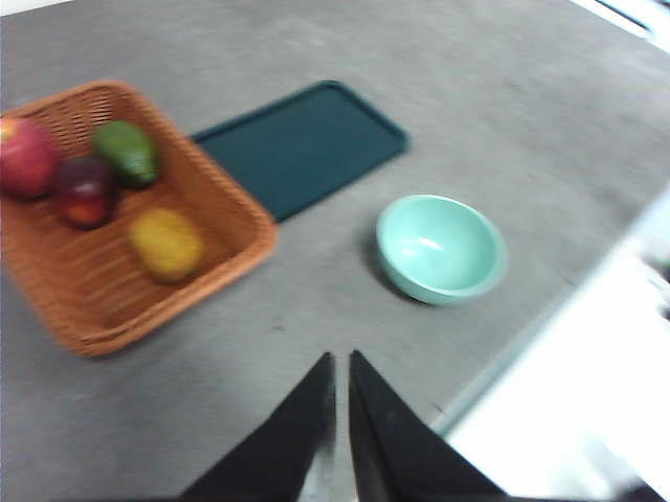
Would turning the camera right swing it toward or away from the teal-green bowl seen at (x=440, y=250)?
Toward.

Which way should the teal-green bowl seen at (x=440, y=250) slide to get farther from the centre of the photo, left or right?
Right.

